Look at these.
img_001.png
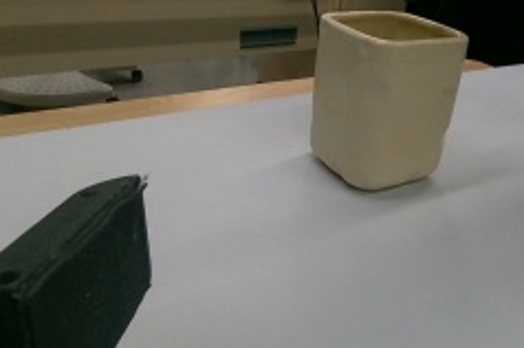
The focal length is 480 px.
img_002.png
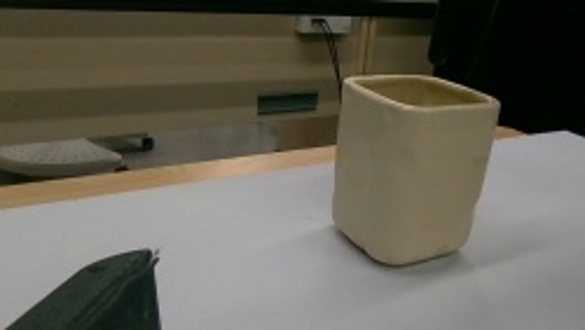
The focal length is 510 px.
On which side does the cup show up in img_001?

Right.

